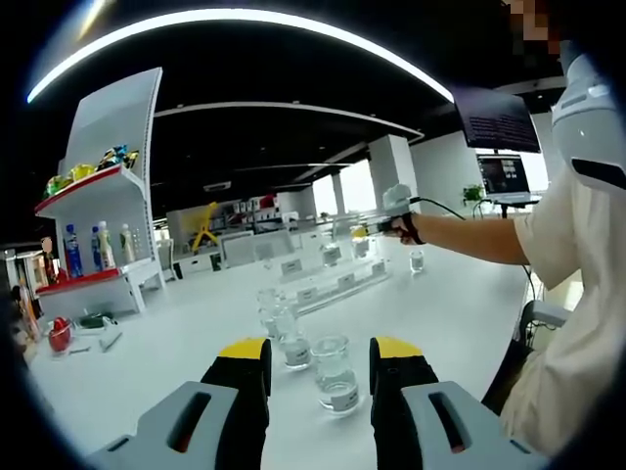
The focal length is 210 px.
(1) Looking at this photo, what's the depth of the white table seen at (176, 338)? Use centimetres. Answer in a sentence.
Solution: The range from the camera to the white table seen at (176, 338) is 35.1 centimetres.
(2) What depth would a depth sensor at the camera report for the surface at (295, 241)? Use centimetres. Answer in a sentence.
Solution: The distance from the camera to the surface at (295, 241) is 274.3 centimetres.
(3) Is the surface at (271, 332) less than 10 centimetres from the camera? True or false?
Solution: False.
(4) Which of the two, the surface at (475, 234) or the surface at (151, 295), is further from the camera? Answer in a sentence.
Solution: Of the surface at (475, 234) and the surface at (151, 295), the more distant from the viewpoint is the surface at (151, 295).
